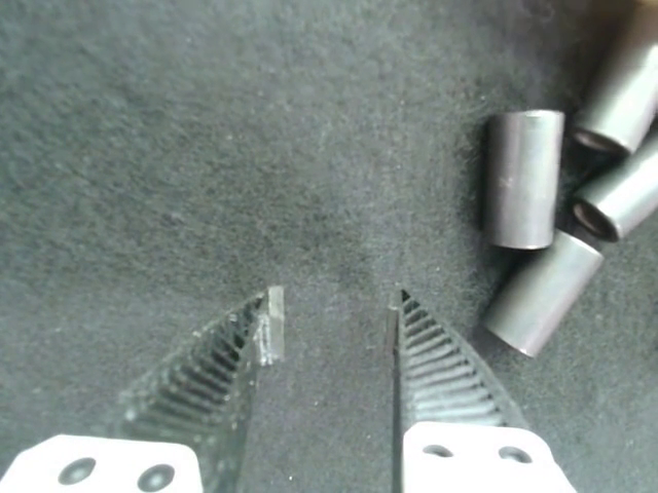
Query: Point (421, 405) or the black cloth at (207, 135), which one's closer?
Result: Point (421, 405)
Query: Quick one: depth of the loose sleeves at (524, 180)?
Result: 112 millimeters
Query: how far between point (210, 301) and the loose sleeves at (524, 180)
Result: 84 millimeters
Query: distance from camera to point (34, 292)?
Result: 114 millimeters
Query: Estimate the camera's range to point (304, 72).
Result: 114 millimeters
Query: Next, the distance between the black cloth at (207, 135) and point (641, 282).
Result: 131 millimeters
Query: Guess how far point (210, 301) is from the lens.
Result: 121 millimeters
Query: How far back from the lens is point (489, 123)?
Result: 120 millimeters
